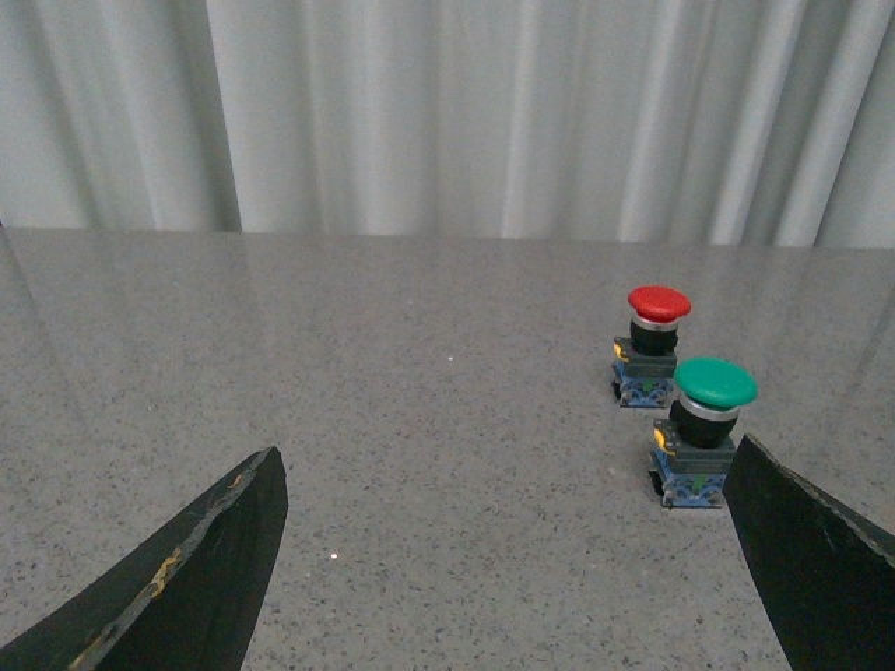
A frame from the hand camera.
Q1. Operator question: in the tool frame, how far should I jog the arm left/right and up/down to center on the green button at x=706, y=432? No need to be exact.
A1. 0.12 metres to the right, 0.10 metres down

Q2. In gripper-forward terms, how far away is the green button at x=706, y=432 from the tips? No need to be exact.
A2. 0.14 metres

